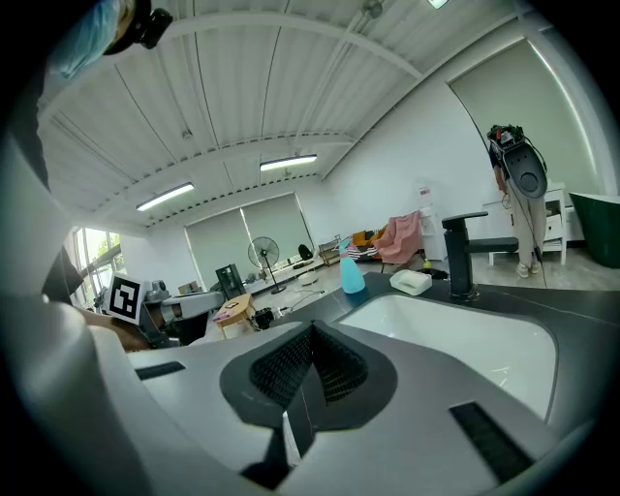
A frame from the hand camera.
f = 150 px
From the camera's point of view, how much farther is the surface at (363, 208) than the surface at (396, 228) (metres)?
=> It's 1.2 m farther away.
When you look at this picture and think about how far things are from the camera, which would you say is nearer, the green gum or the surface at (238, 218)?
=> I can't tell, because I don't see any green gum.
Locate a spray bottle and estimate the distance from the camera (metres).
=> (350, 273), 0.5 m
